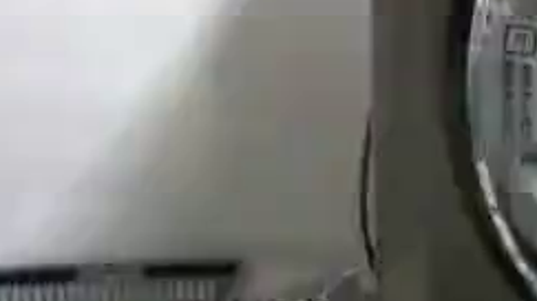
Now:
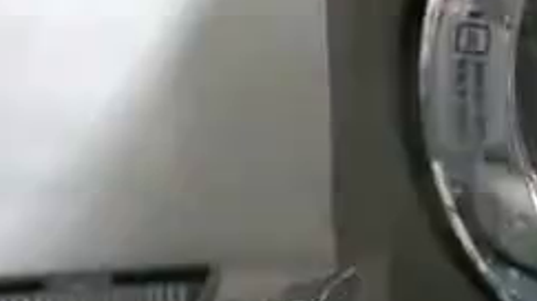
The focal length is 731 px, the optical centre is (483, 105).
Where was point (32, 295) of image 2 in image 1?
[66, 284]
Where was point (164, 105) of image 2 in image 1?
[198, 100]
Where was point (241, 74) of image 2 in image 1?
[275, 71]
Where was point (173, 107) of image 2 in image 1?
[207, 103]
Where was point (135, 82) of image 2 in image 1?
[171, 78]
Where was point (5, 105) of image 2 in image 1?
[43, 97]
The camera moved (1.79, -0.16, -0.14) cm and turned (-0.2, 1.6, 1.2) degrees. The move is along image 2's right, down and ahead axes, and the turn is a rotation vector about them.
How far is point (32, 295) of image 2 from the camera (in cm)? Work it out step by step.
Same point in image 1: (66, 284)
Lens distortion: too large to triangulate
Depth by eye ≈ 114.1 cm
